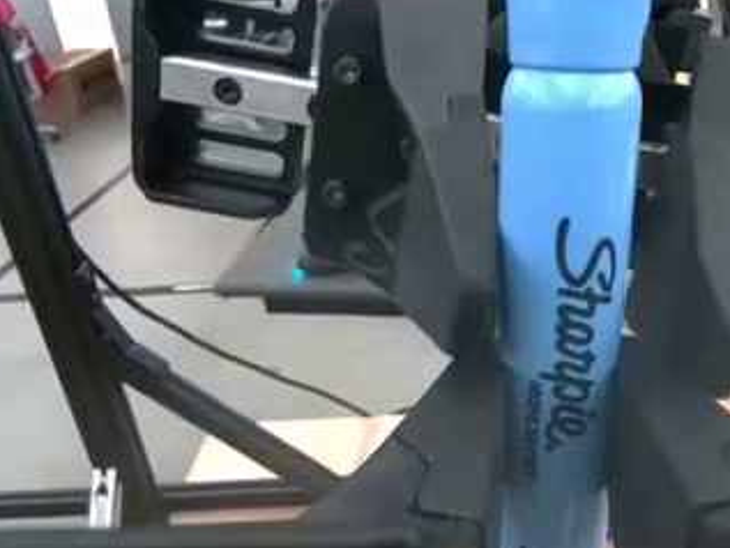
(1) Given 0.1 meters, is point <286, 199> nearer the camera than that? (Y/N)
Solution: N
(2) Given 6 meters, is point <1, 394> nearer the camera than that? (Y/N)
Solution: Y
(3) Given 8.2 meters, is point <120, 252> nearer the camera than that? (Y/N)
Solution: Y
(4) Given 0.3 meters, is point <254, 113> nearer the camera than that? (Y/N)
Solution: Y
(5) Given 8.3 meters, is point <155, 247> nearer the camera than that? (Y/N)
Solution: Y
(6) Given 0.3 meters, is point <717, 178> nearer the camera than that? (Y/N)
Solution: Y
